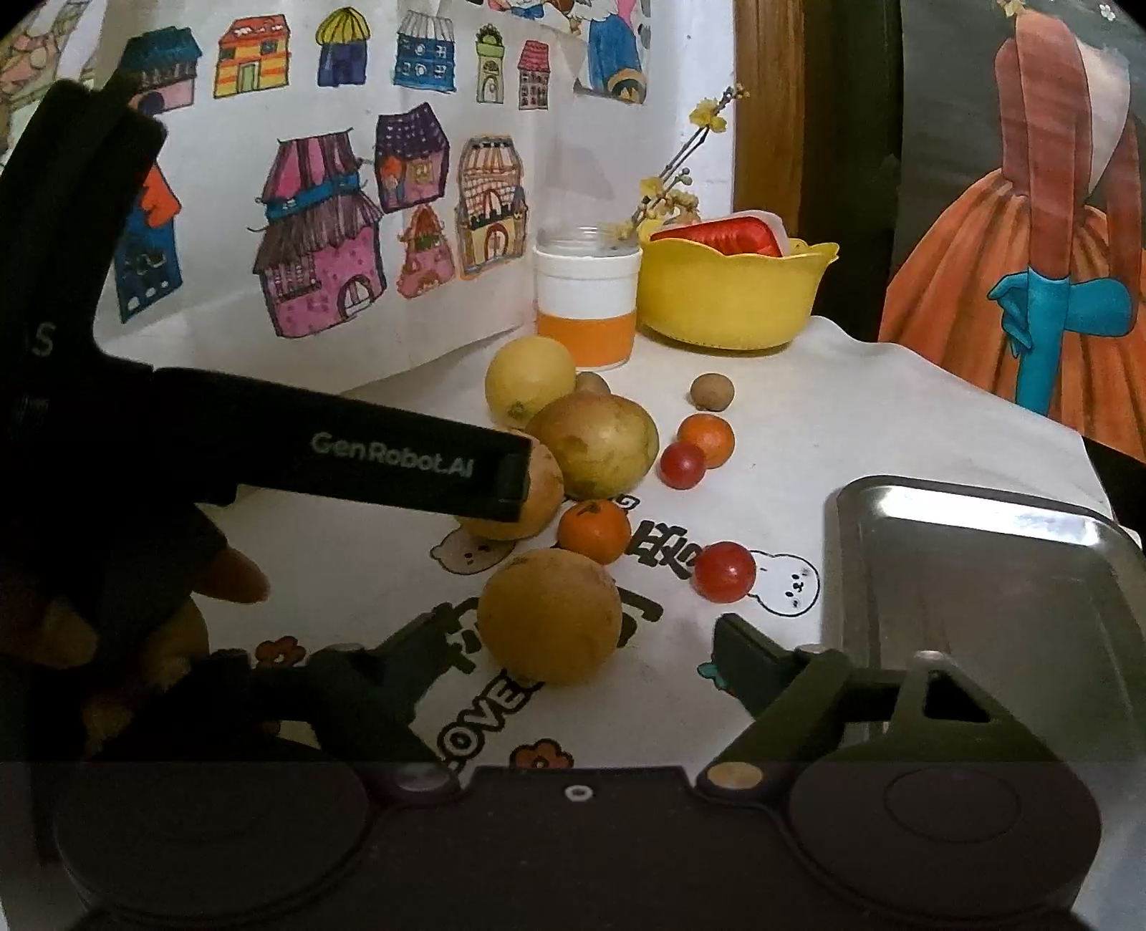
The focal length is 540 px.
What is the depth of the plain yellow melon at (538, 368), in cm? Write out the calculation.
True span ≈ 5.7 cm
Edges: (489, 405), (565, 348)
Span in the image = √((565 − 489)² + (405 − 348)²) = 95 px
Distance from the camera = focal length × true span ÷ span in the image = 540 × 5.7 ÷ 95 = 32.4 cm
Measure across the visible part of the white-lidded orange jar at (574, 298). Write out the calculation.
True span ≈ 7.5 cm
Edges: (536, 298), (636, 298)
Span in the image = 636 − 536 = 100 px
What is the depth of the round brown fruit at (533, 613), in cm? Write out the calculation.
True span ≈ 4.7 cm
Edges: (477, 606), (620, 626)
Span in the image = √((620 − 477)² + (626 − 606)²) = 144 px
Distance from the camera = focal length × true span ÷ span in the image = 540 × 4.7 ÷ 144 = 17.6 cm
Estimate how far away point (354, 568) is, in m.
0.22
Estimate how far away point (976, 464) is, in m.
0.30
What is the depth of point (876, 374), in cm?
43.0
